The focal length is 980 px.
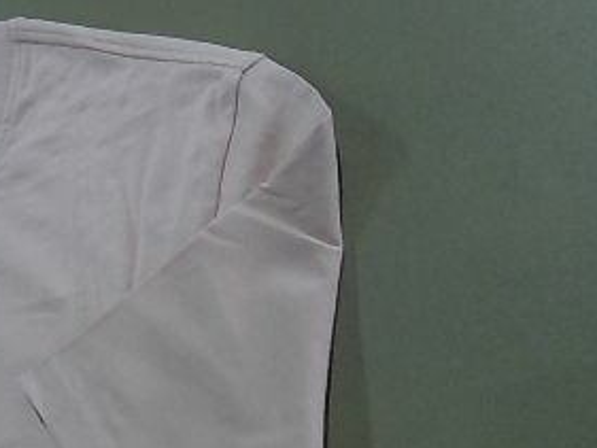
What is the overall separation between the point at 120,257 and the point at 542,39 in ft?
0.611

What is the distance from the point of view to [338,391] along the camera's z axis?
350mm

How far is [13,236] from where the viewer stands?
43.0 centimetres

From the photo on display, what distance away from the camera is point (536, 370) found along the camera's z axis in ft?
1.063

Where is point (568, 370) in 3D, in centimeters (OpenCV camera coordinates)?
(8.9, 4.8, 32.0)

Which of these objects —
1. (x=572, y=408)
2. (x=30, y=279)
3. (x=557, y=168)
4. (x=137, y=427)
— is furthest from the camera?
(x=30, y=279)

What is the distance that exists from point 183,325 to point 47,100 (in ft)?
0.441

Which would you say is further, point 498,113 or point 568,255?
point 498,113

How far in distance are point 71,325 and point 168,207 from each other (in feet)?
0.208

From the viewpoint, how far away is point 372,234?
36.5 cm

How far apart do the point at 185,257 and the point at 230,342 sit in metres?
0.042

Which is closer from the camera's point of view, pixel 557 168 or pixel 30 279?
pixel 557 168

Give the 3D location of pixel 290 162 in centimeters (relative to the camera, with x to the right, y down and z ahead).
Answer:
(-0.3, -2.4, 38.7)

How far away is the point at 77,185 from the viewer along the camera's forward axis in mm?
426

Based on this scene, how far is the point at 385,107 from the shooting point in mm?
380

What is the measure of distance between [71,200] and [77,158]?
2.0 centimetres

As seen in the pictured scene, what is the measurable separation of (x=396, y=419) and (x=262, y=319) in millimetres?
65

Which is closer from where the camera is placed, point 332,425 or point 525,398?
point 525,398

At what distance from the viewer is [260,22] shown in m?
0.417

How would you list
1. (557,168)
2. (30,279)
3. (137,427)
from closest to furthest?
(557,168), (137,427), (30,279)

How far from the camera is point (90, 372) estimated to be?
0.392 metres

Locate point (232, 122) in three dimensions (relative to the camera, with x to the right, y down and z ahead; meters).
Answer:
(-0.027, -0.041, 0.404)

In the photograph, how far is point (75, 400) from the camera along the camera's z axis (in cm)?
39.1
